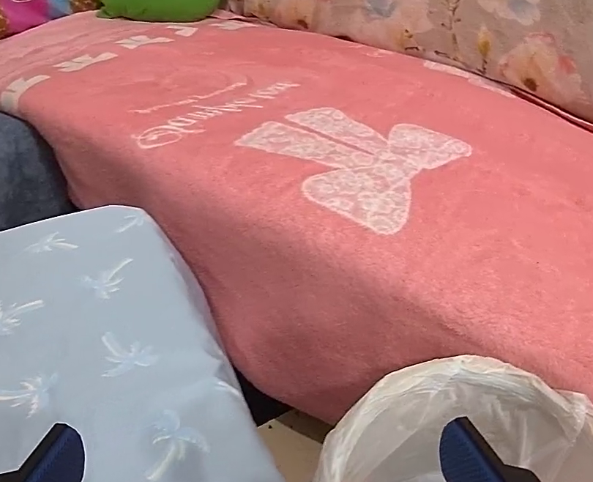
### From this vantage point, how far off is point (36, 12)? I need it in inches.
34.3 inches.

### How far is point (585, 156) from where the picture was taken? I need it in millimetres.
623 millimetres.

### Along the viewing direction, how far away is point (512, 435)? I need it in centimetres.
33.6 centimetres.

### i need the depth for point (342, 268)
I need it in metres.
0.385 metres.

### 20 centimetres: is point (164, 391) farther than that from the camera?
Yes.

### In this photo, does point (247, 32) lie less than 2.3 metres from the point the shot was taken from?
Yes.

